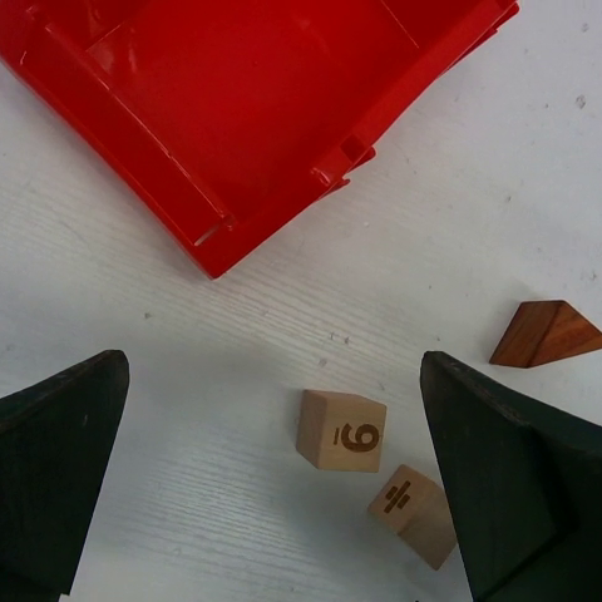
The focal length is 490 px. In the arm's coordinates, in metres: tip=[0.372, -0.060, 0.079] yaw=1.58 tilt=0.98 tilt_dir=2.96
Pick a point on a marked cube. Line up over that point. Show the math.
Marked cube: at (404, 504)
Spot straight below the gripper: (228, 376)
Gap right in the picture ≈ 0.080 m
Gap up in the picture ≈ -0.059 m
Picture right, in the arm's axes = (cos(yaw), sin(yaw)) = (cos(1.58), sin(1.58)) = (-0.009, 1.000)
Picture up, in the arm's axes = (-sin(yaw), cos(yaw)) = (-1.000, -0.009)
Move = gap right · picture right + gap up · picture up = 0.080 · (-0.009, 1.000) + (-0.059) · (-1.000, -0.009) = (0.058, 0.081) m
Goal = tip + move = (0.372, -0.060) + (0.058, 0.081) = (0.430, 0.021) m
Distance to move = √(0.058² + 0.081²) = 0.100 m
Lined up before the move (within 0.02 m)? 0.100 ≥ 0.02, so no
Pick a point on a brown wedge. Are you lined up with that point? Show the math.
Brown wedge: at (548, 334)
Spot straight below the gripper: (228, 376)
Gap right in the picture ≈ 0.156 m
Gap up in the picture ≈ 0.021 m
Picture right, in the arm's axes = (cos(yaw), sin(yaw)) = (cos(1.58), sin(1.58)) = (-0.009, 1.000)
Picture up, in the arm's axes = (-sin(yaw), cos(yaw)) = (-1.000, -0.009)
Move = gap right · picture right + gap up · picture up = 0.156 · (-0.009, 1.000) + 0.021 · (-1.000, -0.009) = (-0.022, 0.156) m
Goal = tip + move = (0.372, -0.060) + (-0.022, 0.156) = (0.350, 0.096) m
Distance to move = √((-0.022)² + 0.156²) = 0.158 m
Lined up (within 0.02 m)? 0.158 ≥ 0.02, so no
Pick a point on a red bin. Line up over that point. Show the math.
Red bin: at (251, 100)
Spot straight below the gripper: (228, 376)
Gap right in the picture ≈ 0.006 m
Gap up in the picture ≈ 0.128 m
Picture right, in the arm's axes = (cos(yaw), sin(yaw)) = (cos(1.58), sin(1.58)) = (-0.009, 1.000)
Picture up, in the arm's axes = (-sin(yaw), cos(yaw)) = (-1.000, -0.009)
Move = gap right · picture right + gap up · picture up = 0.006 · (-0.009, 1.000) + 0.128 · (-1.000, -0.009) = (-0.128, 0.005) m
Goal = tip + move = (0.372, -0.060) + (-0.128, 0.005) = (0.244, -0.055) m
Distance to move = √((-0.128)² + 0.005²) = 0.128 m
Lined up before the move (within 0.02 m)? 0.128 ≥ 0.02, so no
